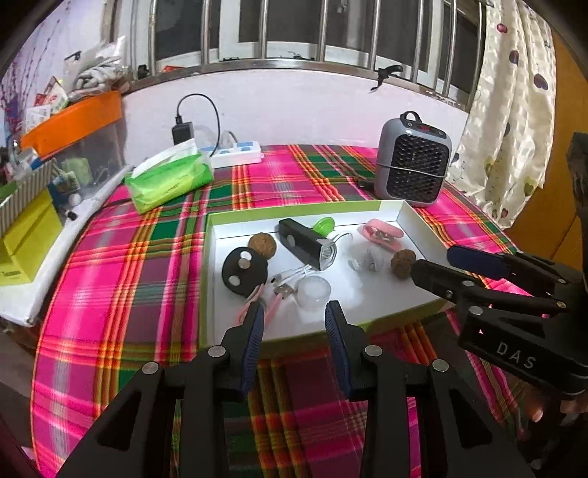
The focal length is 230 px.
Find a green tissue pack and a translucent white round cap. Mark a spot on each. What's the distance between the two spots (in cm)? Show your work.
Green tissue pack: at (156, 185), depth ≈ 28.6 cm
Translucent white round cap: at (313, 294), depth ≈ 18.8 cm
Gap across the image ≈ 26.1 cm
Depth gap = 28.6 - 18.8 = 9.8 cm
Straight-line distance = sqrt(gap across the image^2 + depth gap^2) = sqrt(26.1^2 + 9.8^2) = 27.9 cm
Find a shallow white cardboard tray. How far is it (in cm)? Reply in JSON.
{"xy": [368, 296], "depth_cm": 20.0}
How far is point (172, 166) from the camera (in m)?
0.302
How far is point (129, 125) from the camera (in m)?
0.404
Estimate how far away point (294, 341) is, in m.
0.137
